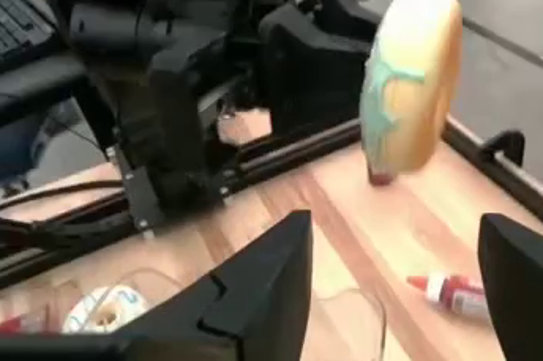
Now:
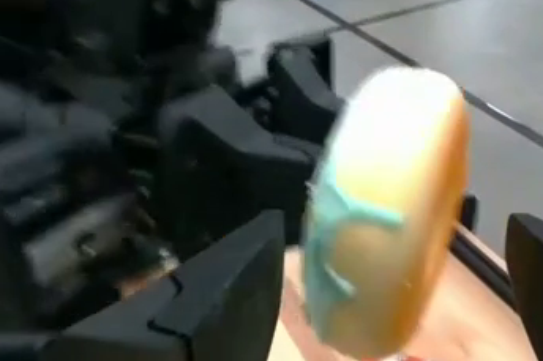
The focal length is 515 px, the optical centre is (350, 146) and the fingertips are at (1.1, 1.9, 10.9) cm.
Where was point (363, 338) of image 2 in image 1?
[402, 153]
